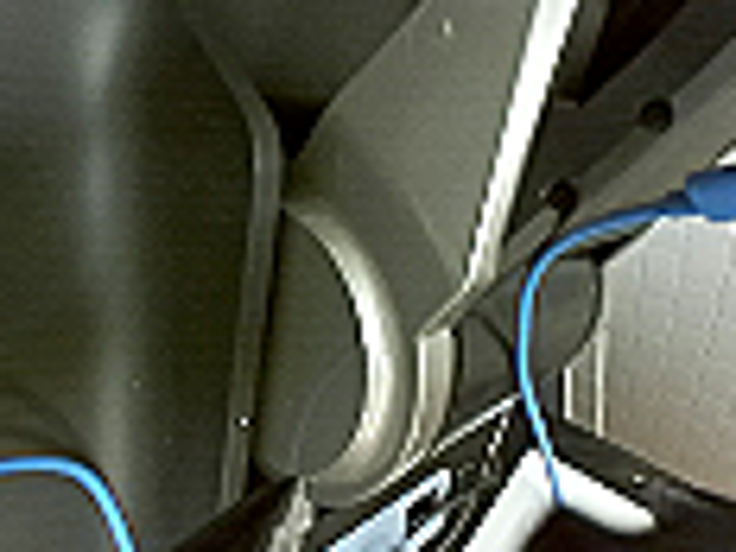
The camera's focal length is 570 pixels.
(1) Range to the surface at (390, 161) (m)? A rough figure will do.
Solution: about 0.17 m
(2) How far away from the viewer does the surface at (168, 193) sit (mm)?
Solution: about 186 mm
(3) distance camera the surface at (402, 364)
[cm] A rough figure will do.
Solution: about 18 cm
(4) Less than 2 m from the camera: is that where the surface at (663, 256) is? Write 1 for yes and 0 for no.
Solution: 1
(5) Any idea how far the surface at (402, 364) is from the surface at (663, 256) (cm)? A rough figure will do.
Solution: about 118 cm
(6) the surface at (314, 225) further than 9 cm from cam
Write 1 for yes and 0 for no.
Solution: 1
